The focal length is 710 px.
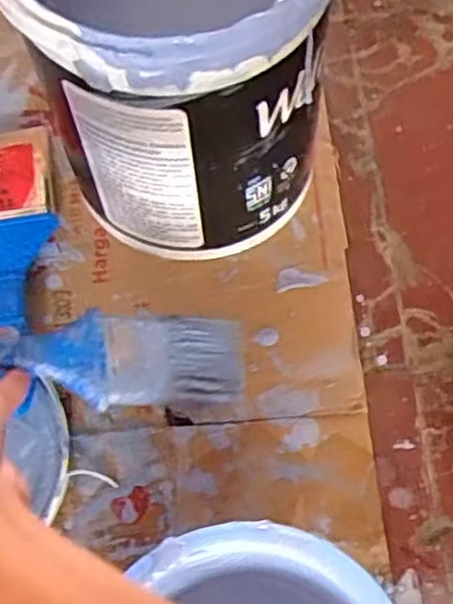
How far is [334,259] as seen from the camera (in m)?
0.511

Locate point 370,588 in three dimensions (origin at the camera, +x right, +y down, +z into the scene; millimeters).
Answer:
(64, 127, 298)

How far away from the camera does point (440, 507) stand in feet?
1.414

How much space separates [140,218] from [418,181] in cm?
21.5

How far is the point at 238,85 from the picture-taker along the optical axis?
0.382 m

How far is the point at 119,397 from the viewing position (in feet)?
1.190

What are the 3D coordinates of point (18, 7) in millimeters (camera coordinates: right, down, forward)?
(-95, -133, 365)

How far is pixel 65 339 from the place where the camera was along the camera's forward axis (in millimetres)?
356

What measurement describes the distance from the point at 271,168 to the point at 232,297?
9.0 cm

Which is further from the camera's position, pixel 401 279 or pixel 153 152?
pixel 401 279

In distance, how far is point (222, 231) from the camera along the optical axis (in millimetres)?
489

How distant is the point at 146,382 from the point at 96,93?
0.149 metres

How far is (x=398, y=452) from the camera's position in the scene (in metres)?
0.448

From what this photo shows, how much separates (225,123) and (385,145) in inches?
8.06

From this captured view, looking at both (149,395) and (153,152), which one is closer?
(149,395)

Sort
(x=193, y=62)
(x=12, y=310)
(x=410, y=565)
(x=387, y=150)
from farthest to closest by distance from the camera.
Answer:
1. (x=387, y=150)
2. (x=12, y=310)
3. (x=410, y=565)
4. (x=193, y=62)

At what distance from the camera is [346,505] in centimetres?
42.9

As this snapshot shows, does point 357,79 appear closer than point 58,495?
No

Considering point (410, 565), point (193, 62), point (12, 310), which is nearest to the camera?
point (193, 62)

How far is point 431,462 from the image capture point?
44.5cm

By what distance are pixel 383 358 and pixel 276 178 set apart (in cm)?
13.8

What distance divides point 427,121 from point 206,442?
30.7cm

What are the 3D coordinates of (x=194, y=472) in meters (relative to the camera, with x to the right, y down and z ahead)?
(-0.021, 0.108, 0.443)
